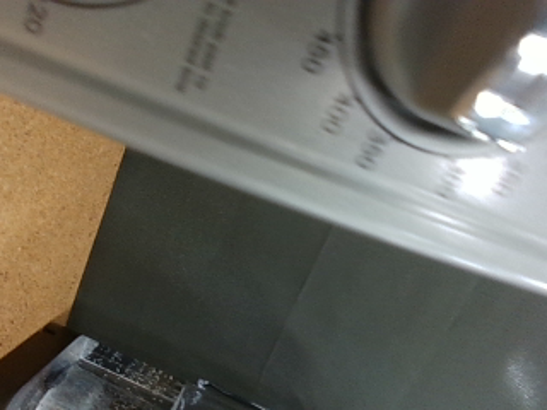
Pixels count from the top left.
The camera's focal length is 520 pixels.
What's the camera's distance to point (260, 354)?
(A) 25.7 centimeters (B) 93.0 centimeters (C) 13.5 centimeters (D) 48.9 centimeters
D
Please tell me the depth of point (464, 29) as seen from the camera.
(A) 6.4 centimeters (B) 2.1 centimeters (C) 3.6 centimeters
A
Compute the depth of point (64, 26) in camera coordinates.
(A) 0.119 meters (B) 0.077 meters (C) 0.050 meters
B
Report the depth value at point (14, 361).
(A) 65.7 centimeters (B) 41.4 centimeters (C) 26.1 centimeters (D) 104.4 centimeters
B
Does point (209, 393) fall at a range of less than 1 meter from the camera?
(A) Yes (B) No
A
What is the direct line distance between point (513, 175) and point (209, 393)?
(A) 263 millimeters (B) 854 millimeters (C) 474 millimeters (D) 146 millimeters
C
